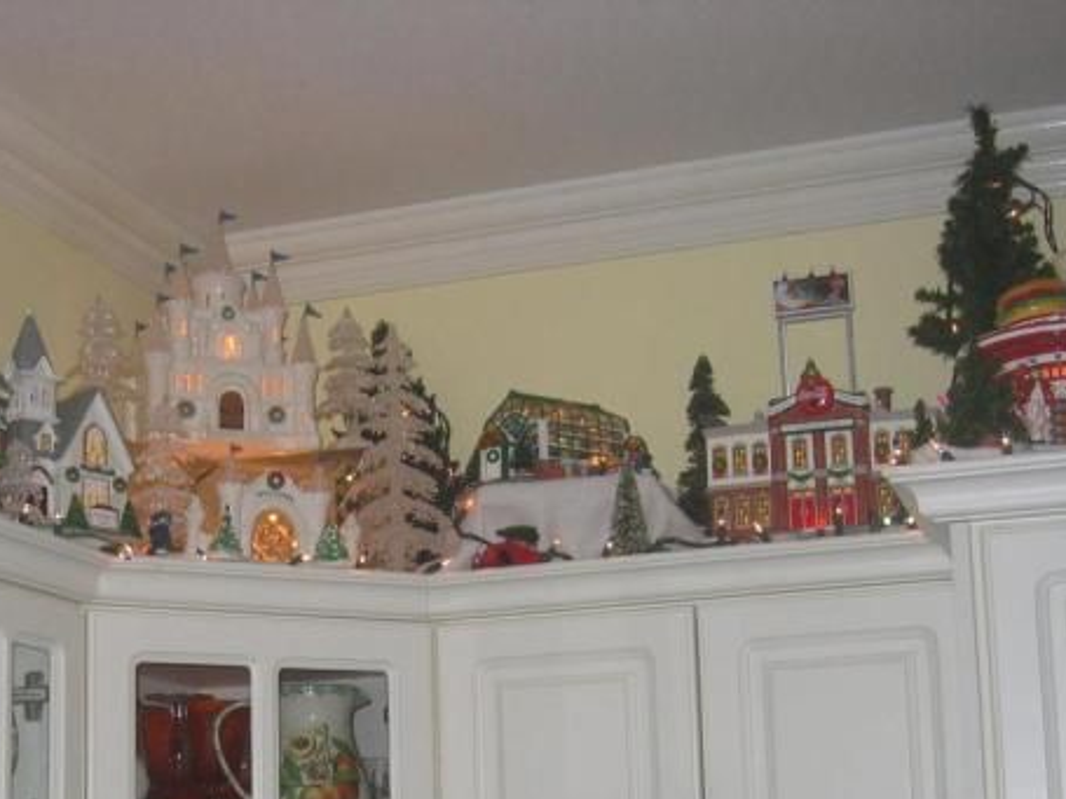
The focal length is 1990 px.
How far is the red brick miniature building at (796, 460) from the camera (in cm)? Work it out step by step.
Edges: (704, 448), (910, 448)
Physical size ≈ 29.1 cm
Apparent size = 910 − 704 = 206 px
Distance from the camera = focal length × physical size / apparent size = 1990 × 29.1 / 206 = 281.1 cm
